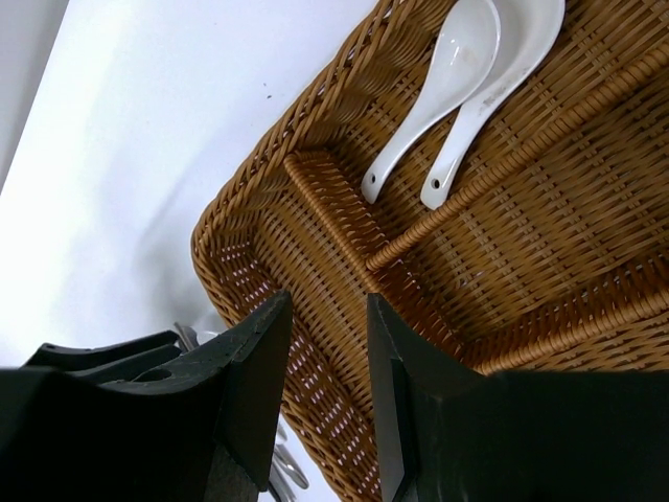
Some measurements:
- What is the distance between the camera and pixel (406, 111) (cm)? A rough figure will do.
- 26 centimetres
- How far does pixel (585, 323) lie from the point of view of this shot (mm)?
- 193 millimetres
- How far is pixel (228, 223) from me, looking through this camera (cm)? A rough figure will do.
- 31 centimetres
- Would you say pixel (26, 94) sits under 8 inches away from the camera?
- no
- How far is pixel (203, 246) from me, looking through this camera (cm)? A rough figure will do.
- 31 centimetres
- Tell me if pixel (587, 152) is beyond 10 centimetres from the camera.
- yes
